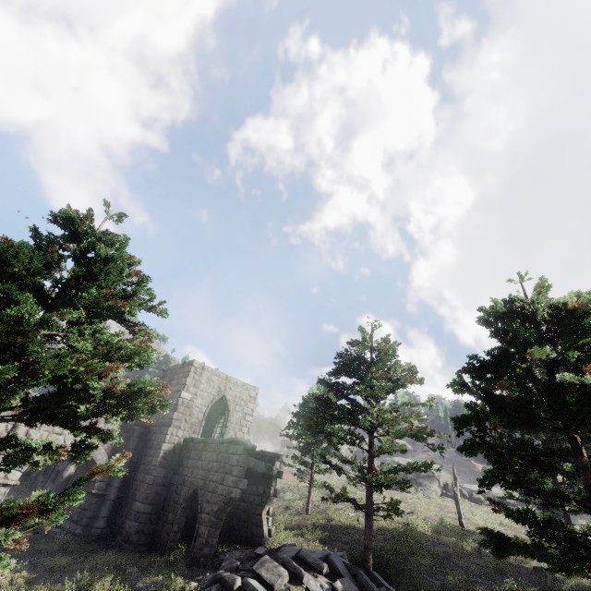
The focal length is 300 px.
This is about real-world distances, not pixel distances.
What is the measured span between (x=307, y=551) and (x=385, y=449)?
4.97 meters

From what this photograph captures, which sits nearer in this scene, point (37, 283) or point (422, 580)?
point (37, 283)

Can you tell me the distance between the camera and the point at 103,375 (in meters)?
5.07

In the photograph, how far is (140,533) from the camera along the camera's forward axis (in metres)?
14.9

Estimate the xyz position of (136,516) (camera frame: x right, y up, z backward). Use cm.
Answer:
(-813, -1129, -1509)

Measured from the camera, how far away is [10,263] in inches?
220

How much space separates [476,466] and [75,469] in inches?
2998

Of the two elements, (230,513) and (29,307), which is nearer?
(29,307)

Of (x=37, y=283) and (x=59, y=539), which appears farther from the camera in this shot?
(x=59, y=539)

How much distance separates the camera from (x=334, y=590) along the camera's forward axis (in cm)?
962

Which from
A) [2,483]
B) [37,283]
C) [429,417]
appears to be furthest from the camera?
[429,417]

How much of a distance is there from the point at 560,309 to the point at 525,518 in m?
4.81

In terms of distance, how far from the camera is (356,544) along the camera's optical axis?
16.3 m

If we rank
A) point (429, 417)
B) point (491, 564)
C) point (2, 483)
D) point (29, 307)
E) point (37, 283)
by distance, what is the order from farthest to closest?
point (429, 417) > point (491, 564) > point (2, 483) > point (37, 283) > point (29, 307)

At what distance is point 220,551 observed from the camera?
14180 mm

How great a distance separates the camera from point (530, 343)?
782 centimetres

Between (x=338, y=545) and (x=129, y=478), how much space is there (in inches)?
488

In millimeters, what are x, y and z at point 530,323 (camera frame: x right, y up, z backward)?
(6266, -751, -7879)

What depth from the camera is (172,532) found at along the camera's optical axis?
14320 mm

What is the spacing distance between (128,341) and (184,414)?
12.7 m

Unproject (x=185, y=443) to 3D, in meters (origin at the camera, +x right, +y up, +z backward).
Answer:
(-6.52, -8.75, -17.45)

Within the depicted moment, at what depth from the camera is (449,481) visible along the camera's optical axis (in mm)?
48312

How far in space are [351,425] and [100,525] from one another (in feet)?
46.7
